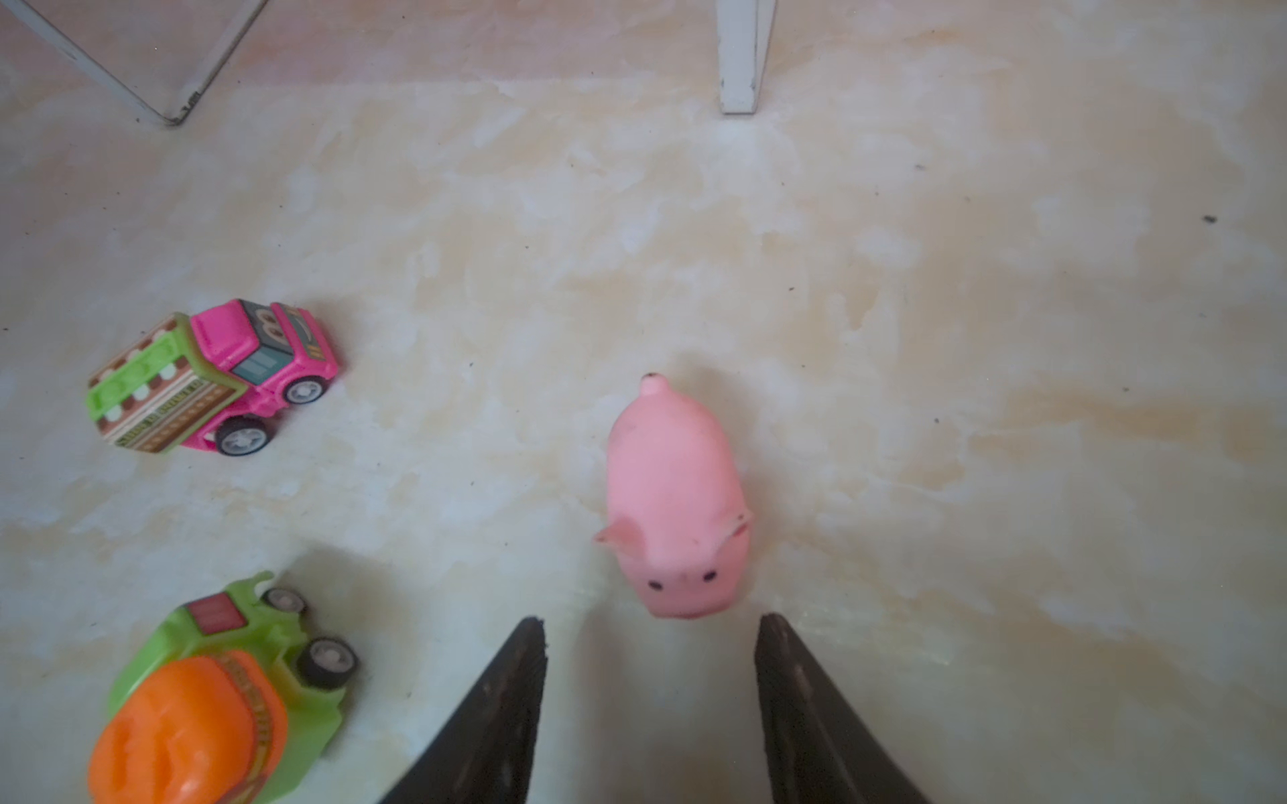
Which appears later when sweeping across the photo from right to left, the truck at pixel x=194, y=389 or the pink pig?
the truck
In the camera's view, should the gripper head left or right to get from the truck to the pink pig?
right
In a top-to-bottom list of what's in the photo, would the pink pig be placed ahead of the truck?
no
